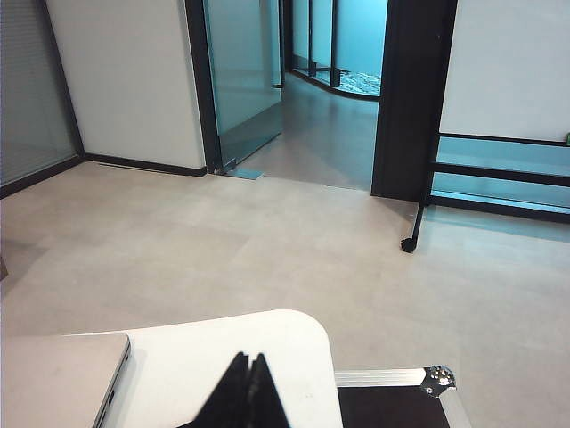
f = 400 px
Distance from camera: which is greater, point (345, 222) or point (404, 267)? Point (345, 222).
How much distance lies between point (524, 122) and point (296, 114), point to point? Approx. 2.6 metres.
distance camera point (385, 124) Approx. 2.1 metres.
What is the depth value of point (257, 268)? Approx. 1.7 metres.
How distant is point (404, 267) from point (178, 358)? Approx. 1.4 metres.
